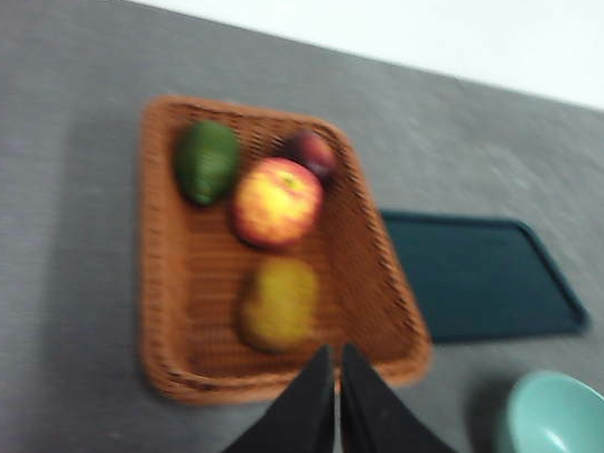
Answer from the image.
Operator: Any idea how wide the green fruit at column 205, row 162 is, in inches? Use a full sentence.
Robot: The green fruit at column 205, row 162 is roughly 2.1 inches across.
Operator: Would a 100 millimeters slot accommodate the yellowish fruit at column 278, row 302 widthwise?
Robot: yes
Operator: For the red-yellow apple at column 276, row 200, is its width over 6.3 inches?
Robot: no
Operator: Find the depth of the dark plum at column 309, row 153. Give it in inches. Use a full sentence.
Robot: From the lens, the dark plum at column 309, row 153 is about 17.9 inches away.
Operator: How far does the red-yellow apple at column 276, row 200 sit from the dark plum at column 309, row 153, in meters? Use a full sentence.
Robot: The vector from the dark plum at column 309, row 153 to the red-yellow apple at column 276, row 200 has a length of 0.078 meters.
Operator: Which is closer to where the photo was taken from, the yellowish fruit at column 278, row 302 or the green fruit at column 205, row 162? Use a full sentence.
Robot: The yellowish fruit at column 278, row 302 and the green fruit at column 205, row 162 differ in depth, and the closer of them is the yellowish fruit.
